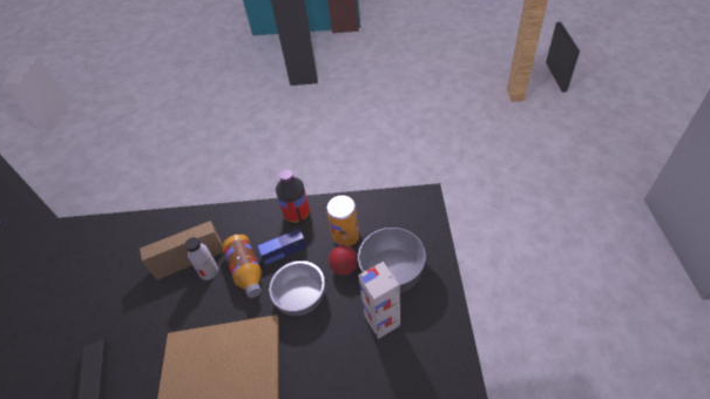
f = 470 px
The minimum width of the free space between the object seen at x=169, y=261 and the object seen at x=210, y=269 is 1.4 centimeters.
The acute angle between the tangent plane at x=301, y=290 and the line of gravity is 90 deg.
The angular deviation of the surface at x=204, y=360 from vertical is 90 deg.
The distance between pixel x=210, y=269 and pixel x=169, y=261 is 9.5 centimeters.
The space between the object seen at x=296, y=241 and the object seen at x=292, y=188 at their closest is 4.2 centimeters.
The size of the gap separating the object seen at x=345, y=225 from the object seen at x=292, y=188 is 7.9 centimeters.
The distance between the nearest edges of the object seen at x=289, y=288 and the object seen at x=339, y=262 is 2.6 centimeters.
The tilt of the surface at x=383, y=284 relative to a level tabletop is 1 deg.
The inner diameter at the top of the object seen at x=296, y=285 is 11.0 centimeters.
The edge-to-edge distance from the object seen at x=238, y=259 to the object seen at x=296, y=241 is 1.3 centimeters.
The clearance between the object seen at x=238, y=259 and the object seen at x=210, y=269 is 2.6 centimeters.
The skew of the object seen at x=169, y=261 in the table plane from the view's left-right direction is 25 deg.
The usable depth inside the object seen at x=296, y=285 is 4.3 centimeters.
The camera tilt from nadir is 39 deg.
